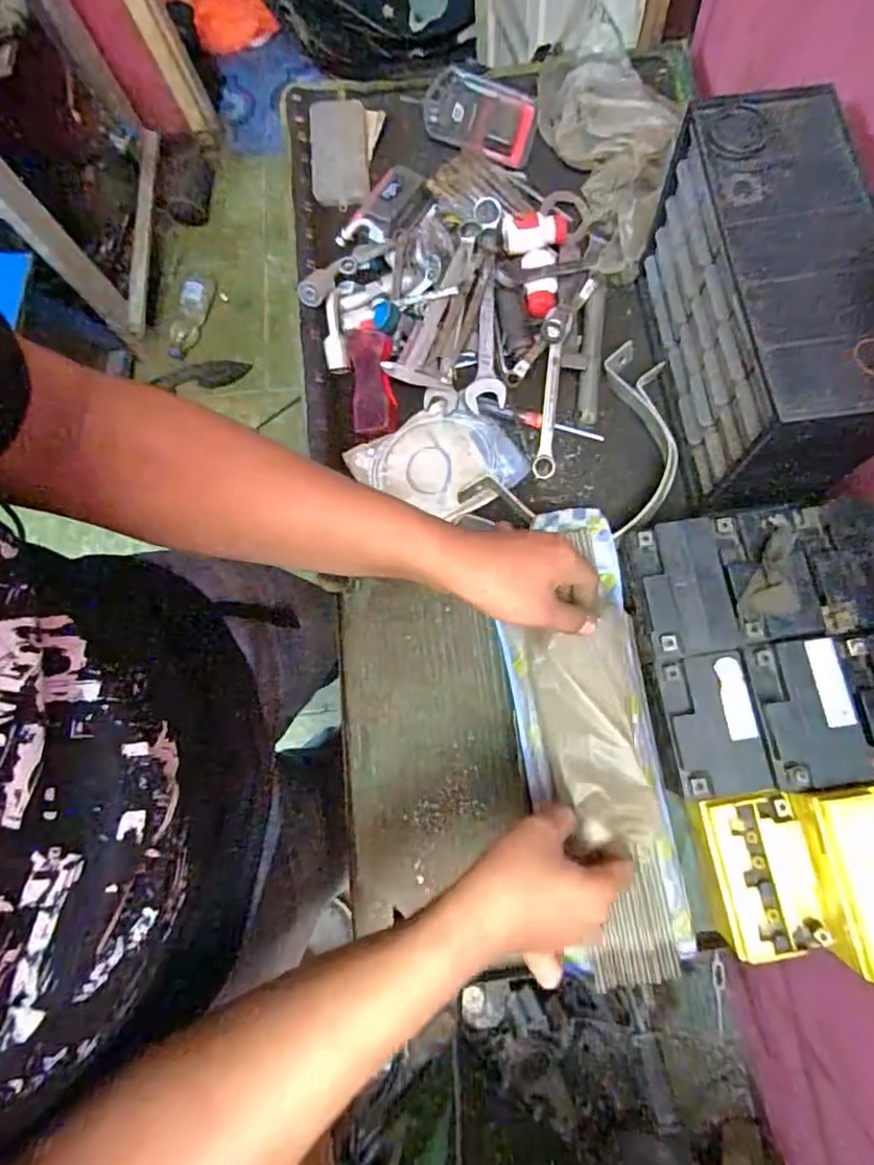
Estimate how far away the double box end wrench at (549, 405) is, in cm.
64.7
